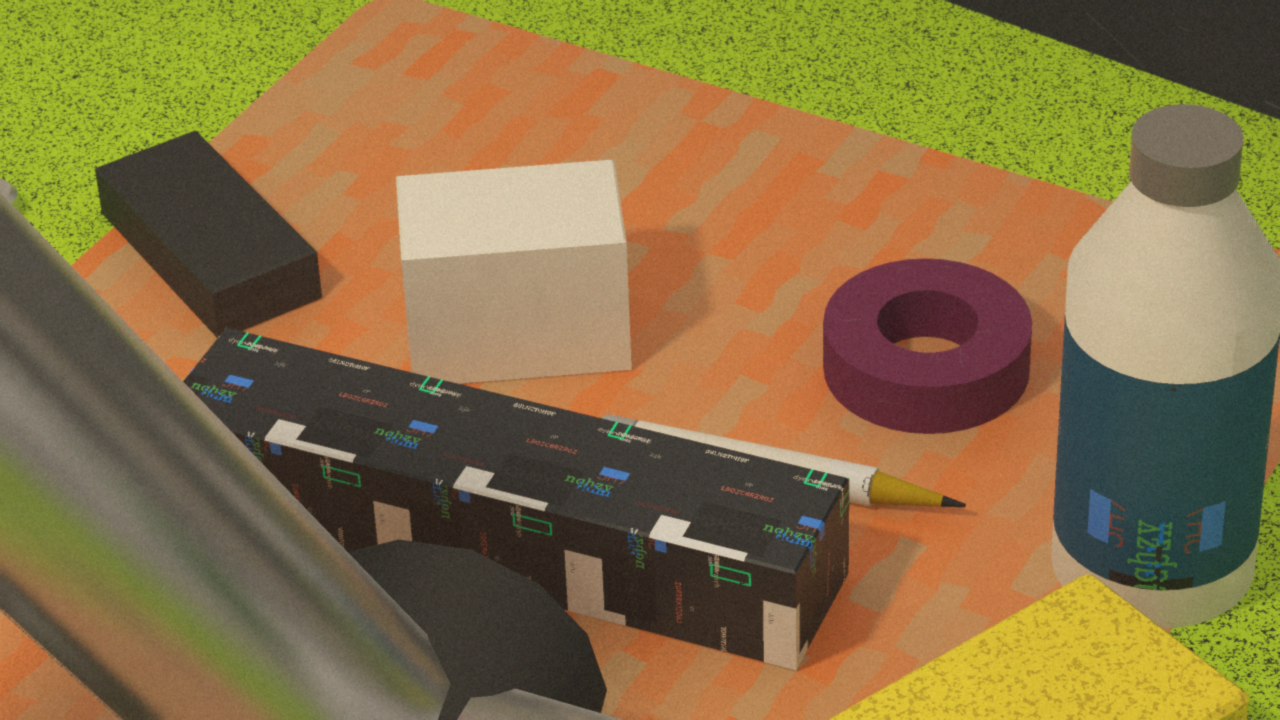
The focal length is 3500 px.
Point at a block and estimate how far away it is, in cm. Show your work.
Position in the image: (208, 234)
Opposite edges: (161, 276), (254, 190)
Span in the image = sqrt((254 - 161)**2 + (276 - 190)**2) = 127 px
Real span ~ 4.3 cm
Depth = focal length * real span / span in the image = 3500 * 4.3 / 127 = 118.5 cm
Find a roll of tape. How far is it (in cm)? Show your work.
Position in the image: (926, 378)
Opposite edges: (823, 346), (1030, 346)
Span in the image = 1030 - 823 = 207 px
Real span ~ 6.5 cm
Depth = focal length * real span / span in the image = 3500 * 6.5 / 207 = 109.9 cm
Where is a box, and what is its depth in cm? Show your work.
Position in the image: (515, 272)
Opposite edges: (403, 282), (626, 264)
Span in the image = sqrt((626 - 403)**2 + (282 - 264)**2) = 224 px
Real span ~ 7.0 cm
Depth = focal length * real span / span in the image = 3500 * 7.0 / 224 = 109.4 cm
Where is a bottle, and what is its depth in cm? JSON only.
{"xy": [1168, 378], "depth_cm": 96.2}
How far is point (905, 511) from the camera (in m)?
1.06
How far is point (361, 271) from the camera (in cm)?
116.7
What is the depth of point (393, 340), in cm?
113.8
